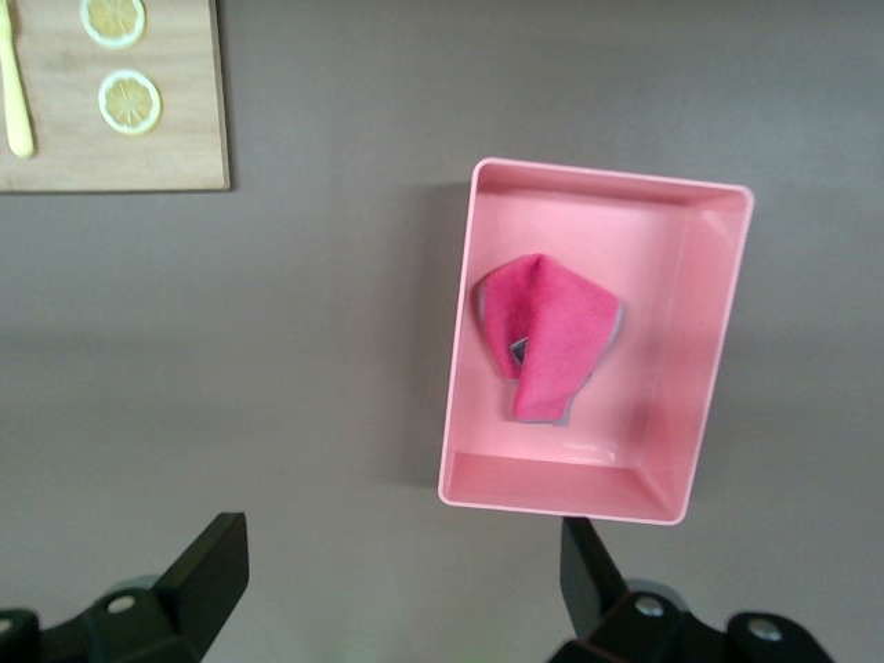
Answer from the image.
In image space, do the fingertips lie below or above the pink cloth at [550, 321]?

below

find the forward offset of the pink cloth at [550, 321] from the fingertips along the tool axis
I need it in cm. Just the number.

37.8

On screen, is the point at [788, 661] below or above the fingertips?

below

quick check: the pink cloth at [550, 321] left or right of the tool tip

right

